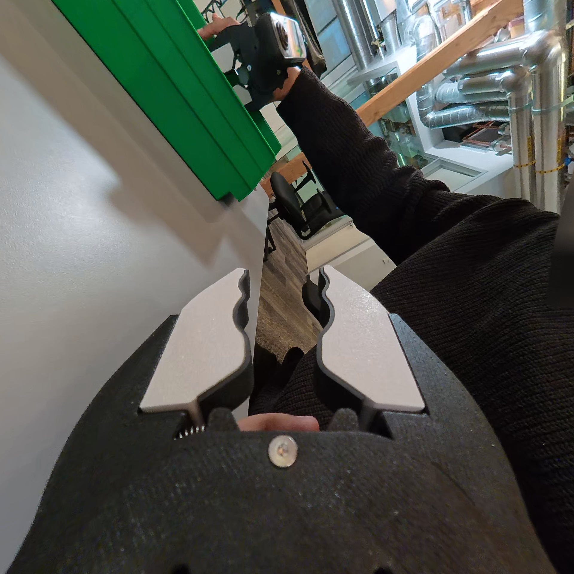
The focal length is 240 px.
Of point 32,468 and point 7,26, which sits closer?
point 32,468

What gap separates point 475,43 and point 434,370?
3.397 m

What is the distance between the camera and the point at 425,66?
86.46 inches

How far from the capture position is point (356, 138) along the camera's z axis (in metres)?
0.404

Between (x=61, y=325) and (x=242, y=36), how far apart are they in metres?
0.420

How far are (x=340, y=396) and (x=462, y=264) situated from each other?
0.302 metres

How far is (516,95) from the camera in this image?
1.958 meters

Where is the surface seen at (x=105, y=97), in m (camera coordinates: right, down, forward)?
(-0.176, -0.184, 0.234)

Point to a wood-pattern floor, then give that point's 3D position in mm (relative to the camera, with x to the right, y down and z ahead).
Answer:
(279, 295), at (-69, 78, 2284)

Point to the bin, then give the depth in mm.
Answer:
(174, 102), 273 mm

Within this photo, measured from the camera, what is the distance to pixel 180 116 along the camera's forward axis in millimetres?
280

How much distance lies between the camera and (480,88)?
7.385ft

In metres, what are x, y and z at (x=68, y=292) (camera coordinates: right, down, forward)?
(-0.112, 0.003, 0.123)

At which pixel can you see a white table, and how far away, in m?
(77, 233), 0.143 m

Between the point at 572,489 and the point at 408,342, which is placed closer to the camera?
the point at 408,342

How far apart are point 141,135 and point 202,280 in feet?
0.578

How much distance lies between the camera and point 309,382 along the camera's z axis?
0.271 m

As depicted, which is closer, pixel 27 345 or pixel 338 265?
pixel 27 345

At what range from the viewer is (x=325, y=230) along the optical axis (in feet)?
13.616

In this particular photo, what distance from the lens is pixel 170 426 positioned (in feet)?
0.191
